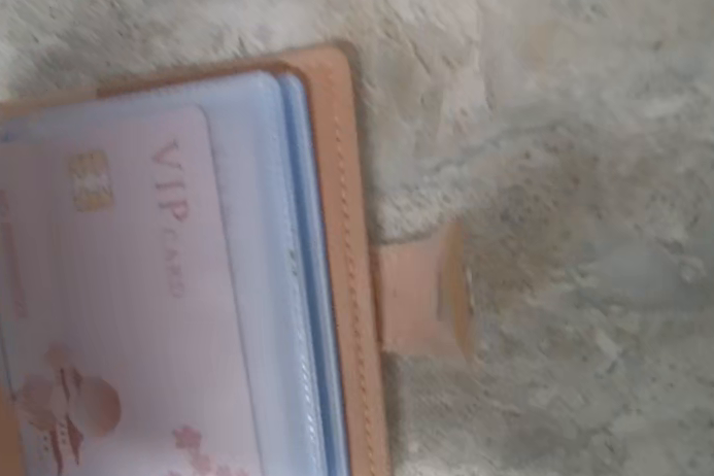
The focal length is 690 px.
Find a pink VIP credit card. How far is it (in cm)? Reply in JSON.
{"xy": [132, 327], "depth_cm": 15.5}
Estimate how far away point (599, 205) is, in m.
0.15
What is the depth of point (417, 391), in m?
0.16
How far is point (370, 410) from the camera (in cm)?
15.6
